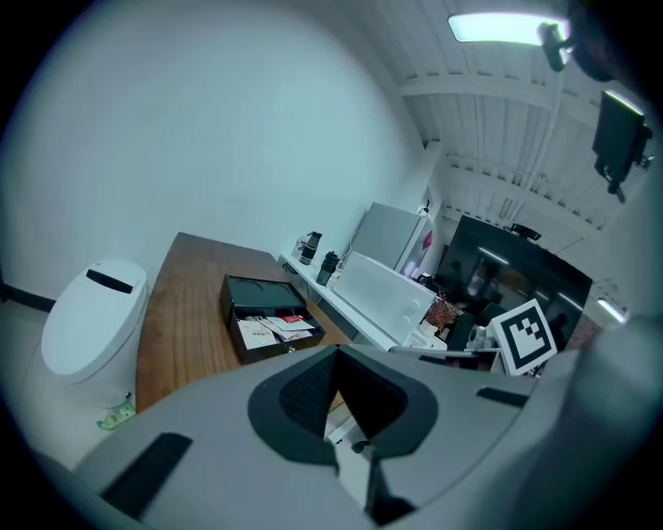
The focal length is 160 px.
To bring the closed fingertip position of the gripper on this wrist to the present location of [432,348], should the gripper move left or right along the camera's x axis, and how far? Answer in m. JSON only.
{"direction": "right", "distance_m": 0.517}

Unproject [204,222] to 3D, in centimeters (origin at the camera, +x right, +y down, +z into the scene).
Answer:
(-72.6, -25.5, 71.9)

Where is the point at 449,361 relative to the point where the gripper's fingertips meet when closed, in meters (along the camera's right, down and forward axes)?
(0.117, 0.049, 0.022)

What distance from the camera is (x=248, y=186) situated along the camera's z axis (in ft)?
2.591

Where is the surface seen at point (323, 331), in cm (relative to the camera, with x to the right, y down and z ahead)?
(-3.0, 19.4, 45.0)

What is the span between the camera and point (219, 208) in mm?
741

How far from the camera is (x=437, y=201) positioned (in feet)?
7.027

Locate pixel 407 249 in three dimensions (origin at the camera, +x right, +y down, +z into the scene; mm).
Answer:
(568, -133, 1138)

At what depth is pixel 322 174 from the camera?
104.6cm

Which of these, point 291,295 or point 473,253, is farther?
point 473,253

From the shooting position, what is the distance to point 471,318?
2.513 feet

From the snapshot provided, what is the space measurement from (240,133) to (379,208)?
117.7cm

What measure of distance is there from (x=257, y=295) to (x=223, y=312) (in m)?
0.109

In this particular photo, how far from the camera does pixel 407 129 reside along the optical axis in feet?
4.386

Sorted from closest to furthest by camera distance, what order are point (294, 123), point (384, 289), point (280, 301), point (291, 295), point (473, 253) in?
point (280, 301) < point (291, 295) < point (384, 289) < point (294, 123) < point (473, 253)

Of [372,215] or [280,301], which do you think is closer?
[280,301]

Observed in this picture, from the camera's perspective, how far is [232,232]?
853 mm

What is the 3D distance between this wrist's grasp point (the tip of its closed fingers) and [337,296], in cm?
74.0

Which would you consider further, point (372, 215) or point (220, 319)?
point (372, 215)

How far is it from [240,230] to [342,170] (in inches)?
34.60

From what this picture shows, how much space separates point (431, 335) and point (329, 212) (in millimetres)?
1163

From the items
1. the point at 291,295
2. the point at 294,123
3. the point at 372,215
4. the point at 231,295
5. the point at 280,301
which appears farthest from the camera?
the point at 372,215

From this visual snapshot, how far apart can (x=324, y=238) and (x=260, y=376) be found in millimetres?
1325

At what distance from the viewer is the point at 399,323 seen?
24.38 inches

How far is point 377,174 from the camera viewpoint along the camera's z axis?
1.379 m

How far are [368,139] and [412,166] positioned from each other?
3.033 feet

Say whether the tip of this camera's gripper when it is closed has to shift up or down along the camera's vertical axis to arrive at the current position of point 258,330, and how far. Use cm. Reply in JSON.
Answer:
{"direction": "down", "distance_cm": 10.4}
